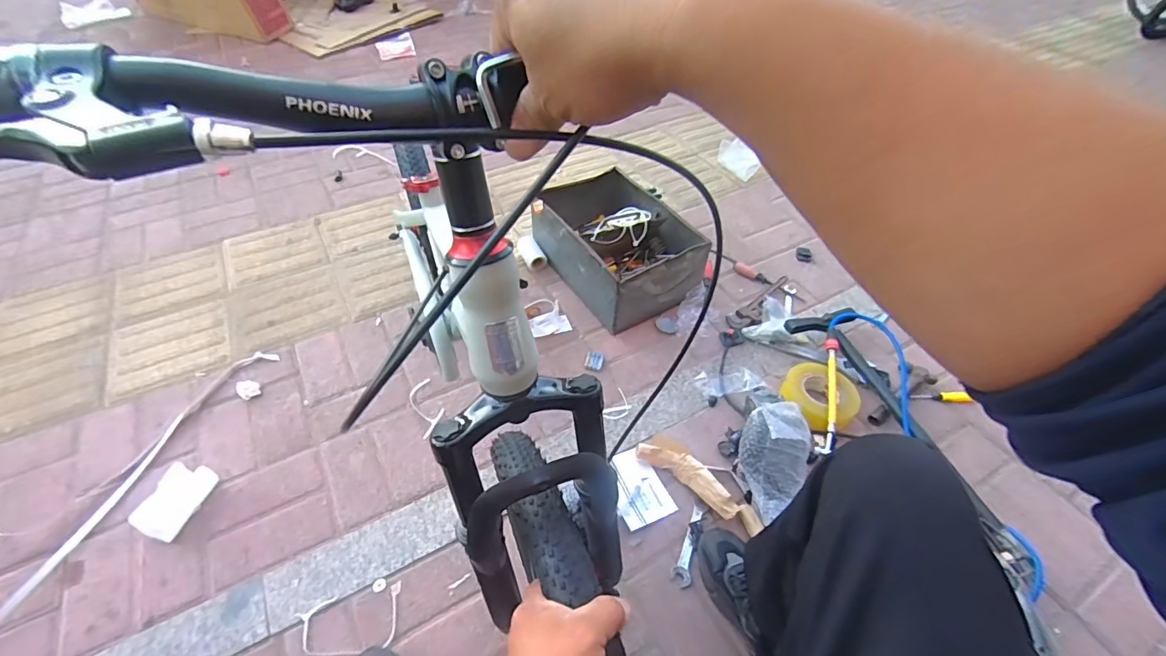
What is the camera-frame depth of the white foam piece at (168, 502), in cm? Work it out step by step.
Edges: (202, 465), (144, 535)
Physical span across the line of sight: about 16.0 cm
Apparent span = sqrt((202 - 144)^2 + (535 - 465)^2) = 91 px
Focal length: about 500 px
Distance from the camera = focal length * physical span / apparent span = 500 * 16.0 / 91 = 87.9 cm
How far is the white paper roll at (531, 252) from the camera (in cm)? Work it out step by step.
Edges: (519, 237), (539, 267)
Physical span across the line of sight: about 9.7 cm
Apparent span = sqrt((539 - 519)^2 + (267 - 237)^2) = 36 px
Distance from the camera = focal length * physical span / apparent span = 500 * 9.7 / 36 = 134.7 cm
